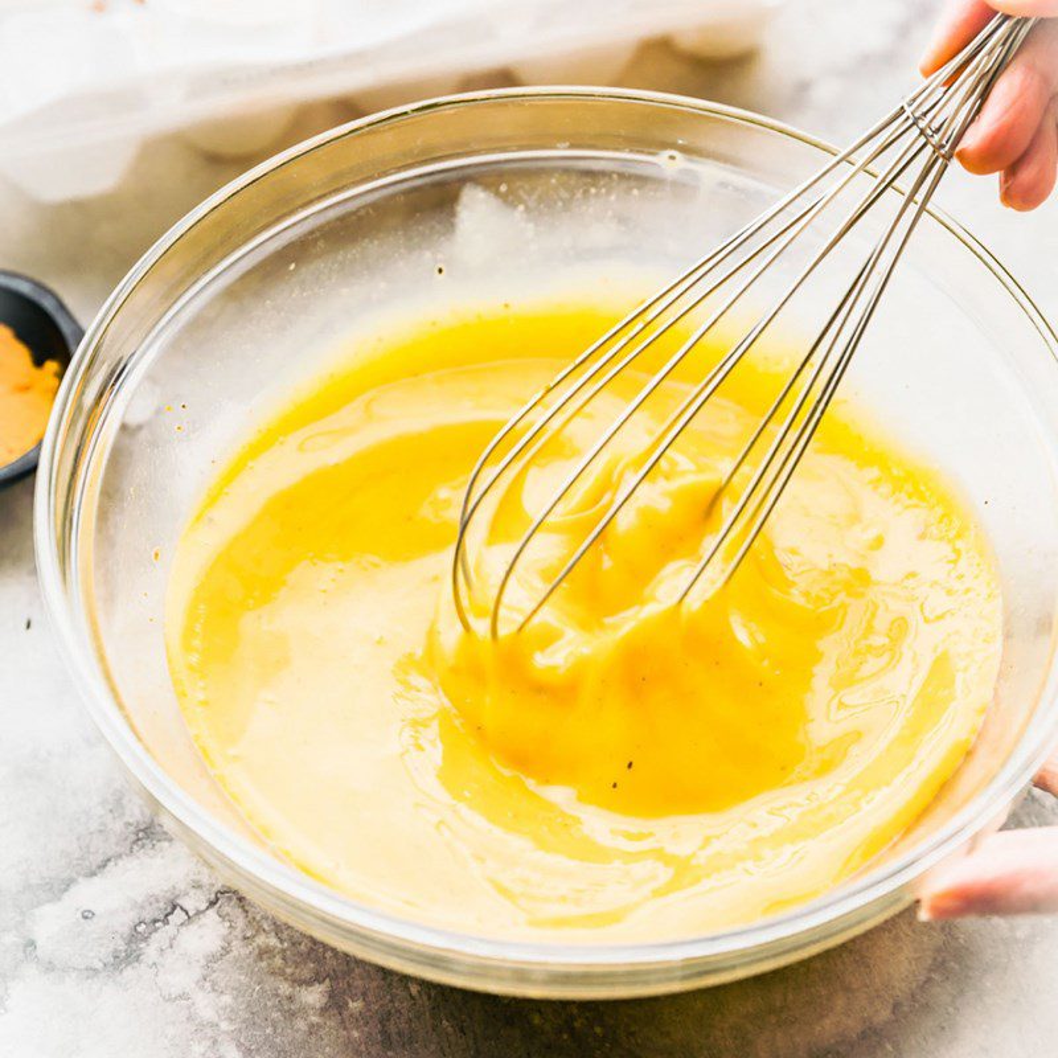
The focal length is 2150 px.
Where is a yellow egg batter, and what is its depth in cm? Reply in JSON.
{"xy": [590, 687], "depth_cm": 44.4}
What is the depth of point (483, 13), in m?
0.527
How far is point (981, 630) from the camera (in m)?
0.470
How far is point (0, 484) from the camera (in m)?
0.493
